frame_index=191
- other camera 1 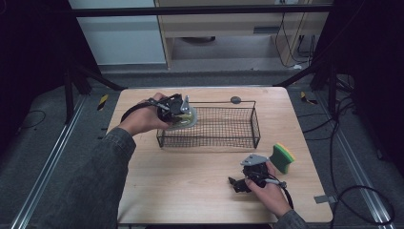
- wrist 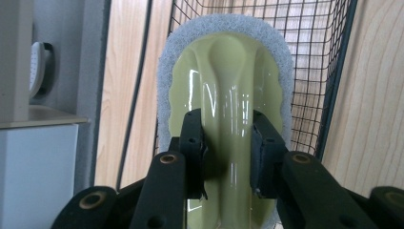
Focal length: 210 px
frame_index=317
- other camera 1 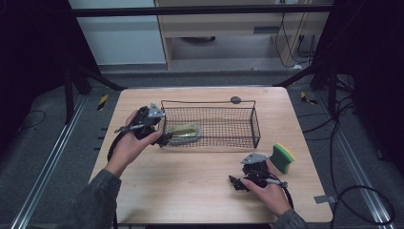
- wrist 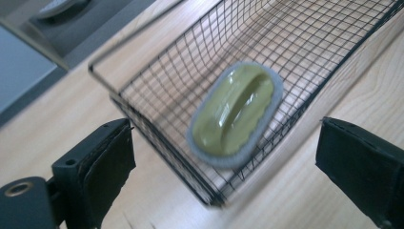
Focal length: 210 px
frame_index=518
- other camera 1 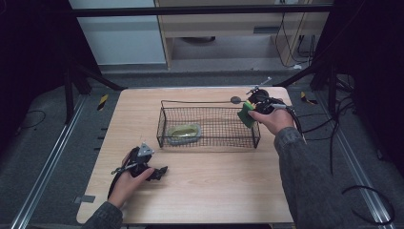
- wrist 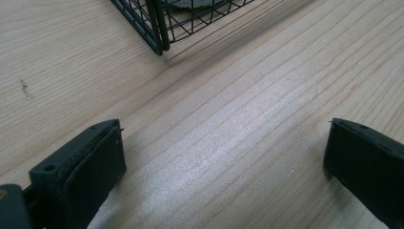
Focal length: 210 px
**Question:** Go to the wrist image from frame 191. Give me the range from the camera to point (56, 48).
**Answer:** 152.9 centimeters

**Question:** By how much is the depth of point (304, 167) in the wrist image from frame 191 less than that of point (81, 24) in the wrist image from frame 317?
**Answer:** 142.4 centimeters

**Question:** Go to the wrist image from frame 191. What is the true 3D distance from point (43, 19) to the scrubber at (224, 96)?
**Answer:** 209.5 centimeters

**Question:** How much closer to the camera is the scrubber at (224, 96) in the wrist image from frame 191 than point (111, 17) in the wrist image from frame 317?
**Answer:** 136.6 centimeters

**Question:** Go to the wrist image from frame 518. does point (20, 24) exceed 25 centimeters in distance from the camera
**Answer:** nope

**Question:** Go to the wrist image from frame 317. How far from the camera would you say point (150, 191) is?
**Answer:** 24.2 centimeters

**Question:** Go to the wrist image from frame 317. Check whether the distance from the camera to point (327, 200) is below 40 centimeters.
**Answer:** yep

